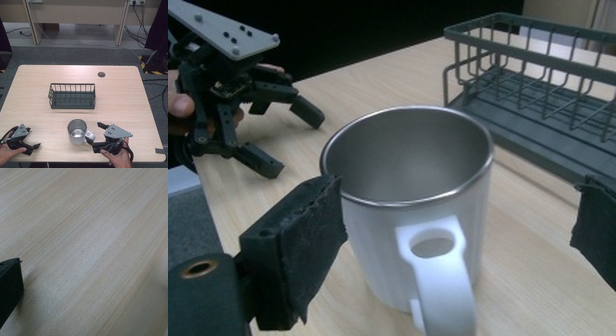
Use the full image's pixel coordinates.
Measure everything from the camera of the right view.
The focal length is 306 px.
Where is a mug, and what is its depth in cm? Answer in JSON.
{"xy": [410, 203], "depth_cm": 12.1}
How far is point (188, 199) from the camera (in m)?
1.222
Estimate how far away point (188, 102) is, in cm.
25.5
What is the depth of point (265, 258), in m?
0.062
